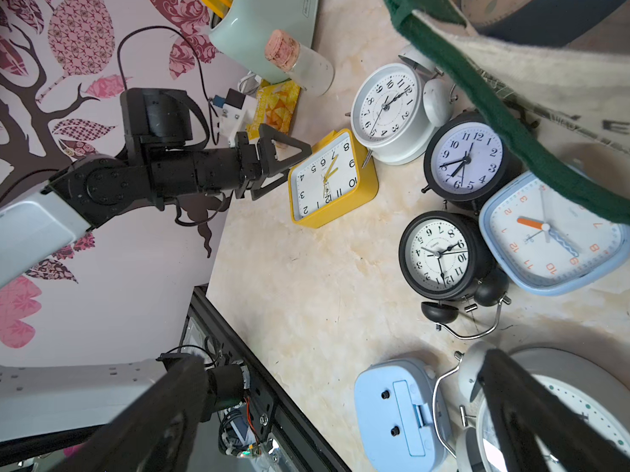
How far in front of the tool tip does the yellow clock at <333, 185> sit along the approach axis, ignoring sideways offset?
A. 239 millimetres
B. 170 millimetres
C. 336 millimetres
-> C.
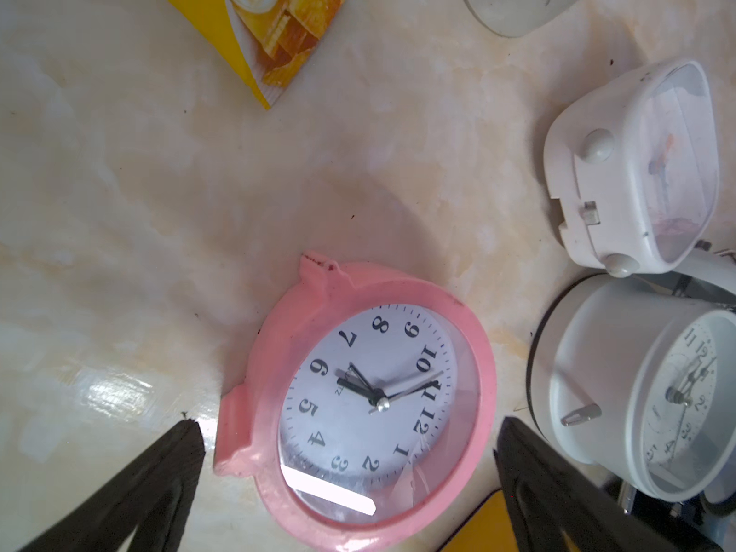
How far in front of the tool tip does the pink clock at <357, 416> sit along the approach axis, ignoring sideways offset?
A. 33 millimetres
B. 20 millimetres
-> B.
